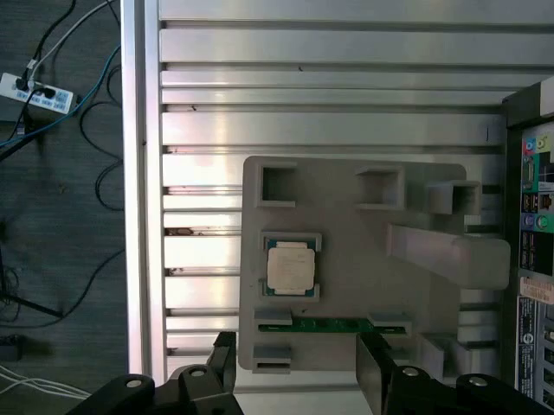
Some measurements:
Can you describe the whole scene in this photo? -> A gripper's black fingers reach in from the bottom edge over a ribbed metal work surface. On the surface sits a grey fixture holding a processor and a slim green circuit board, with part of a computer showing its ports at the right. To the left, a power strip and loose cables lie on a dark floor.
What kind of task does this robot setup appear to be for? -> Assembling computer parts
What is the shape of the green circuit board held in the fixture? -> A long, thin strip
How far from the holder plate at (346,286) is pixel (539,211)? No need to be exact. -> 184 millimeters
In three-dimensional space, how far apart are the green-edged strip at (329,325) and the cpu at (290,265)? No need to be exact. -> 69 millimeters
